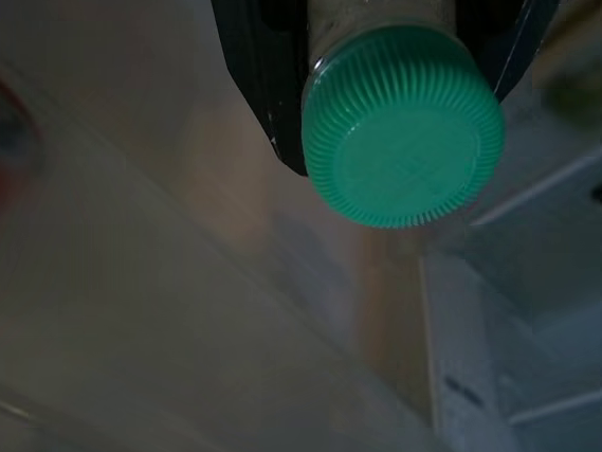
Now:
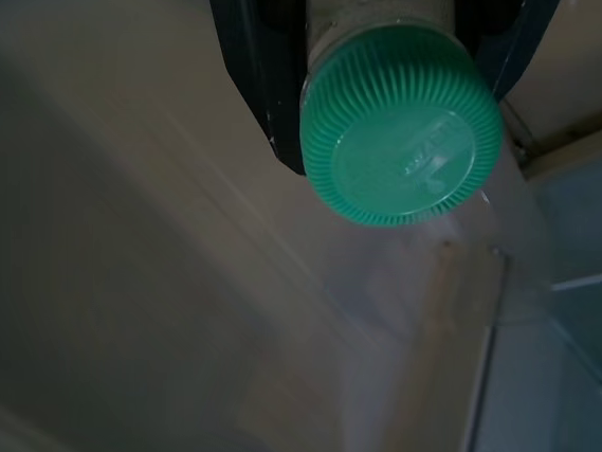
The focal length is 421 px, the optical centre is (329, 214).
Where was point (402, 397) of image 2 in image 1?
[363, 334]
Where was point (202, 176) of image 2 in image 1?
[145, 123]
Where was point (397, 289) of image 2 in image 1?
[337, 239]
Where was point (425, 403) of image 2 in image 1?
[384, 336]
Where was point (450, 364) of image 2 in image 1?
[396, 298]
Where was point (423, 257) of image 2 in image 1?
hidden
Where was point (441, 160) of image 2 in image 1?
moved
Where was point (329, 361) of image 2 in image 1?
[294, 301]
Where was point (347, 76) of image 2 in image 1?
on the gripper
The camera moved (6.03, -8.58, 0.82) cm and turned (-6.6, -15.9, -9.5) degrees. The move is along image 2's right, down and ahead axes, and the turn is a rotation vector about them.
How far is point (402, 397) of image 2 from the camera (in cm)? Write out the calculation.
Match in image 1: (363, 334)
Lens distortion: small
Without the rotation = (363, 334) rotated by (6.6, 15.9, 9.5) degrees = (466, 302)
Shift in y = 302 - 397 = -95 px
Pixels from centre = 302 - 214 = 88 px
Depth = (focal length * move down - pixels from centre * move ahead) / shift = (421 * (-8.58) - 88 * 0.82) / (-95) = (-3612.18 - 72.16) / (-95) = -3684.34 / (-95) = 38.8 cm
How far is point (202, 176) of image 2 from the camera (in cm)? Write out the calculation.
Match in image 1: (145, 123)
Lens distortion: small
Without the rotation = (145, 123) rotated by (6.6, 15.9, 9.5) degrees = (288, 60)
Shift in y = 60 - 176 = -116 px
Pixels from centre = 60 - 214 = -154 px
Depth = (focal length * move down - pixels from centre * move ahead) / shift = (421 * (-8.58) - (-154) * 0.82) / (-116) = (-3612.18 - (-126.28)) / (-116) = -3485.9 / (-116) = 30.1 cm
